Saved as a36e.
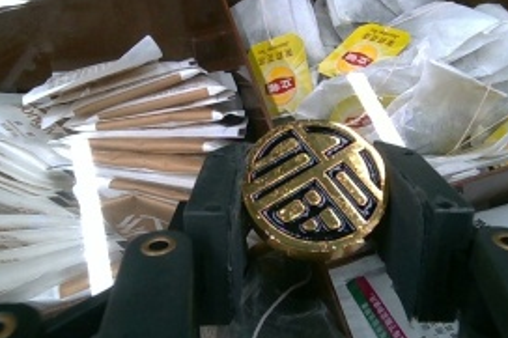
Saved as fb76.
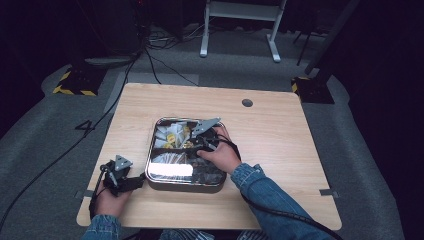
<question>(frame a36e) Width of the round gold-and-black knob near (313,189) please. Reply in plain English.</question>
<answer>Just about 2.9 cm.</answer>
